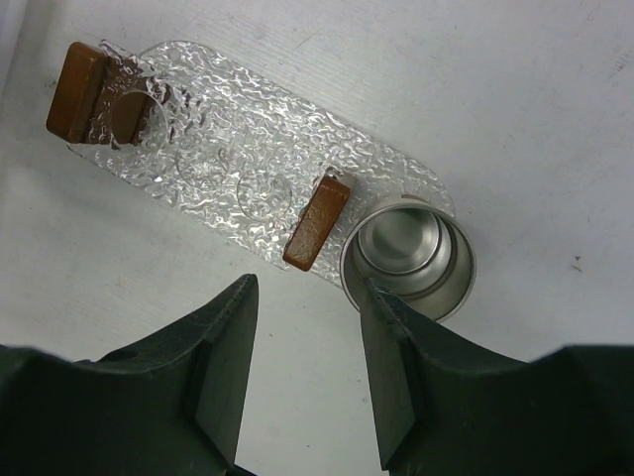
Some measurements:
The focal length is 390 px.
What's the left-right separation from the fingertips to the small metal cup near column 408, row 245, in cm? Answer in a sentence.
Laterally, the small metal cup near column 408, row 245 lies away from the gripper tips by 7.7 centimeters right.
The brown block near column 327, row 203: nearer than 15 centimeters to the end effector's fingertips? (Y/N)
Y
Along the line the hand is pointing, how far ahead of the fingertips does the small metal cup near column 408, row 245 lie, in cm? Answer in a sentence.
Depth-wise, along the approach, the small metal cup near column 408, row 245 lies in front of the fingers by 11.1 centimeters.
